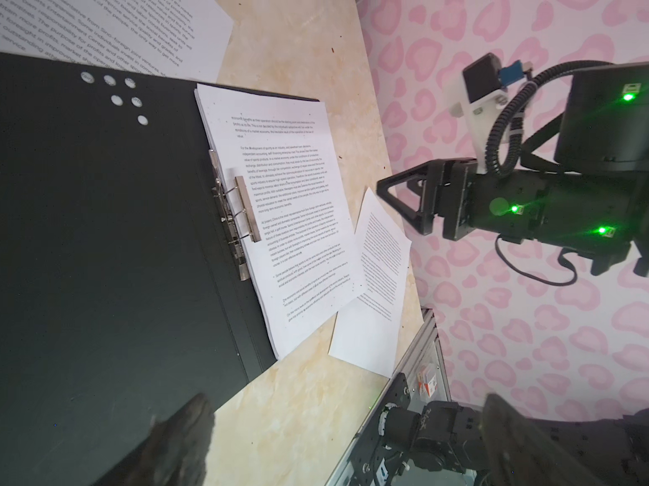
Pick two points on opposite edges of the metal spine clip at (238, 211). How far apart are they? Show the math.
Actual size ≈ 3.5 cm
Opposite edges: (220, 217), (252, 207)
Apparent size = √((252 − 220)² + (217 − 207)²) = 34 px
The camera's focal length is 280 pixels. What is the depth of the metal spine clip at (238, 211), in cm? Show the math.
Depth = focal length × actual size / apparent size = 280 × 3.5 / 34 = 28.8 cm
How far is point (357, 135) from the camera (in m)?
0.539
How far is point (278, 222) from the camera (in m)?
0.371
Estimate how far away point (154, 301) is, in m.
0.249
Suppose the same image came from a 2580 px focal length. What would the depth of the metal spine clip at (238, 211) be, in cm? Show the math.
Depth = focal length × actual size / apparent size = 2580 × 3.5 / 34 = 265.6 cm
